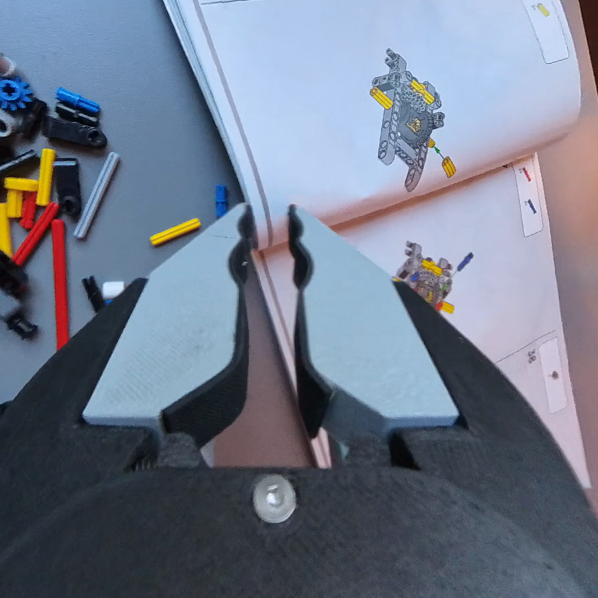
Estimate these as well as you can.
depth at the spot at pixel x=370, y=435 (cm): 7
the spot at pixel x=504, y=463 vs the spot at pixel x=428, y=84 closest: spot at pixel x=504, y=463
distance camera to the spot at pixel x=576, y=441 (cm): 31
depth at the spot at pixel x=475, y=416 (cm): 7
